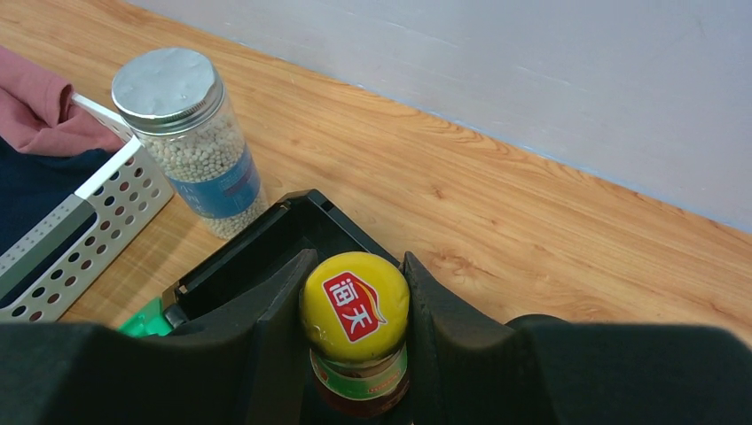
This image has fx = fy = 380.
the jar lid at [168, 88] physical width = 55 mm
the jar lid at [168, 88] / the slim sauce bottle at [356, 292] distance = 174 mm
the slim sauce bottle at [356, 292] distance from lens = 107 mm
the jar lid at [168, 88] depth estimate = 209 mm
